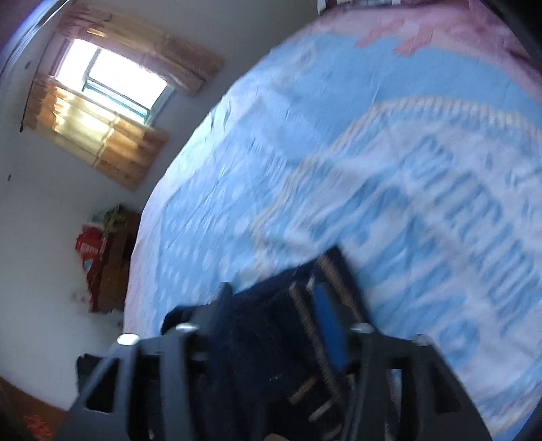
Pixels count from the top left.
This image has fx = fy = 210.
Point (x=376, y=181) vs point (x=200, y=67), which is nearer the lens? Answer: It looks like point (x=376, y=181) is nearer.
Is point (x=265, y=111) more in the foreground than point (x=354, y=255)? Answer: No
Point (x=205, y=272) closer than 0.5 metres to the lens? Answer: Yes
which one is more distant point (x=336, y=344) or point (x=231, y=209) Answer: I think point (x=231, y=209).
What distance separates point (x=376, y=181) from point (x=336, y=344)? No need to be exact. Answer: Around 0.14 metres.
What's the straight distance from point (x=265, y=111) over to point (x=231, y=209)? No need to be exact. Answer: Around 0.22 metres.
